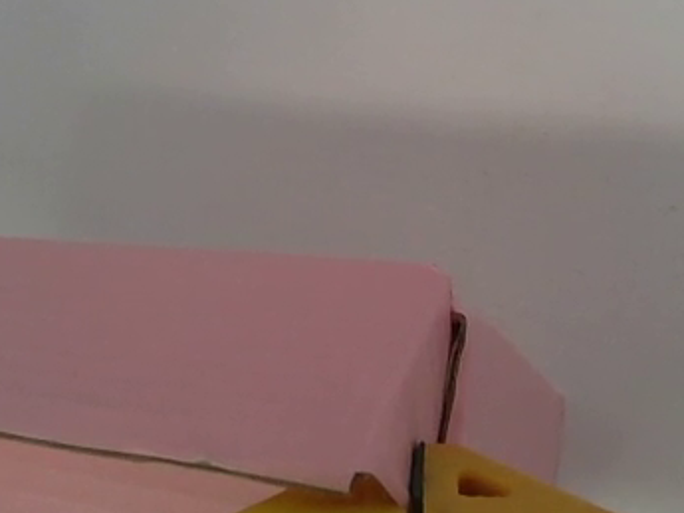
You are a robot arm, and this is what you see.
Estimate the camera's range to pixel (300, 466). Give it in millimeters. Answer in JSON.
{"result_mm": 80}
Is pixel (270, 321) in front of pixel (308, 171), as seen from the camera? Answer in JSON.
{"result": true}
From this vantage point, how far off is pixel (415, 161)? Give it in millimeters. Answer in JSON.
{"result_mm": 216}
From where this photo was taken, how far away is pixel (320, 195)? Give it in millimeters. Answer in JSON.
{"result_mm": 225}
